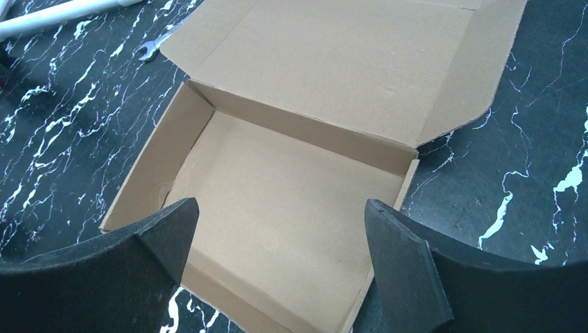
The side of the image the small metal wrench at (149, 49) must move toward to reach the paper box at (326, 69) is the right.
the small metal wrench at (149, 49) is the destination; in depth from the camera, the paper box at (326, 69) goes farther
